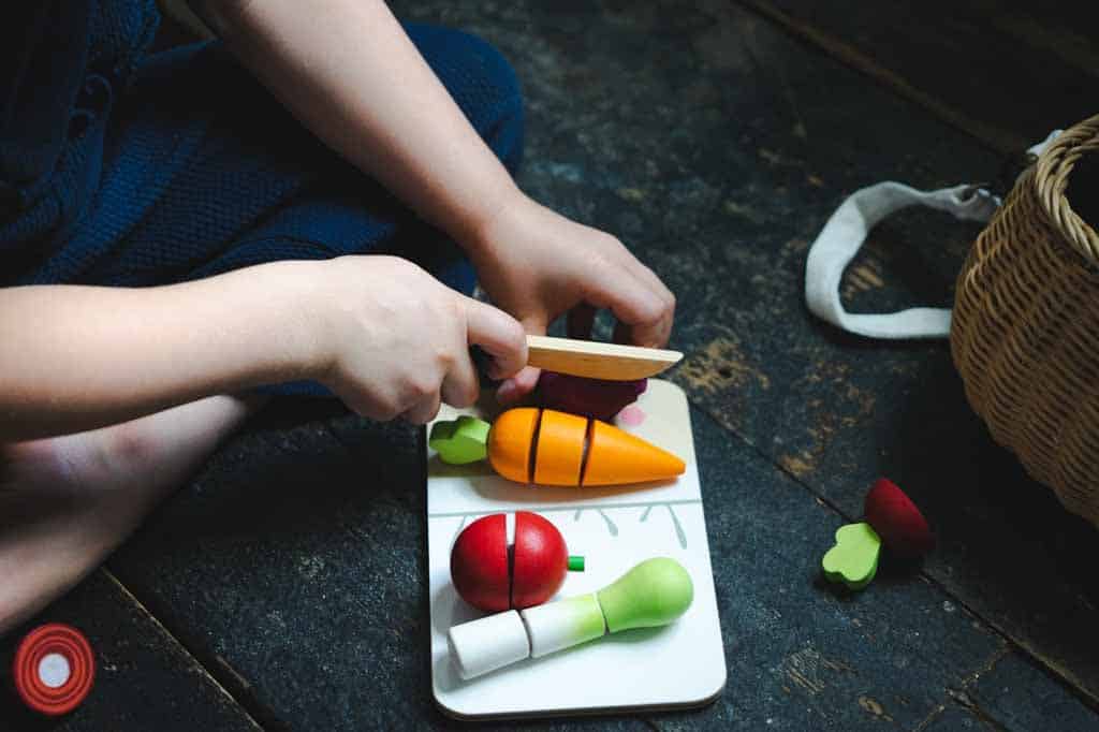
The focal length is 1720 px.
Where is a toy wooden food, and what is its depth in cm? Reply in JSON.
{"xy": [554, 449], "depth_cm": 88.8}
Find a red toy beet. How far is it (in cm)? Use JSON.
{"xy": [515, 574], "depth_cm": 84.0}
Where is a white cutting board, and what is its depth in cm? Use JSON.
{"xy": [609, 557], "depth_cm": 89.6}
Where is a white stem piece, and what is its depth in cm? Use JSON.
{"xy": [562, 624], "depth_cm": 84.4}
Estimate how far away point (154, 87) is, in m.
0.929
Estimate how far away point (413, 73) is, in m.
0.908
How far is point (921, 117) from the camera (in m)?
1.145
